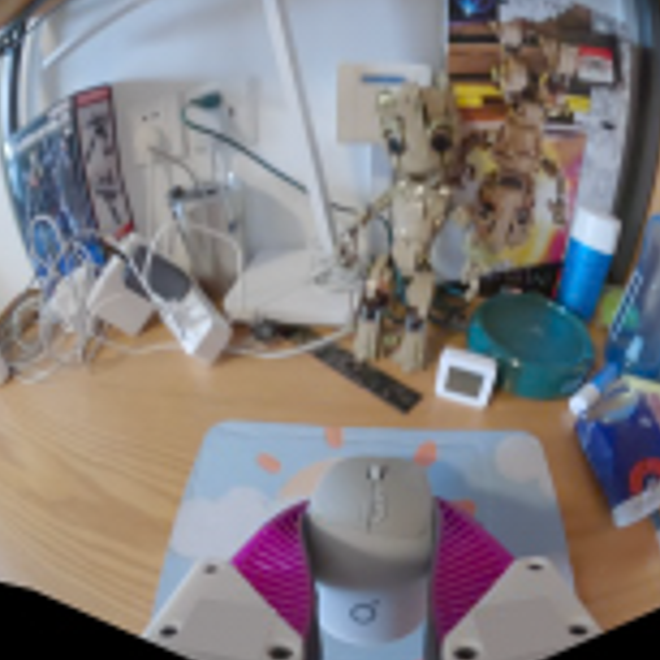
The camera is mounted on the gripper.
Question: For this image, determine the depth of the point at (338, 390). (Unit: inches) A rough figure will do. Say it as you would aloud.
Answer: twelve inches

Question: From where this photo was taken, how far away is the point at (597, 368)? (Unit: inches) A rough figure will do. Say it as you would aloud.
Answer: eleven inches

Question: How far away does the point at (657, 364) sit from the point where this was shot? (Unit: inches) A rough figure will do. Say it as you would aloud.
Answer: ten inches

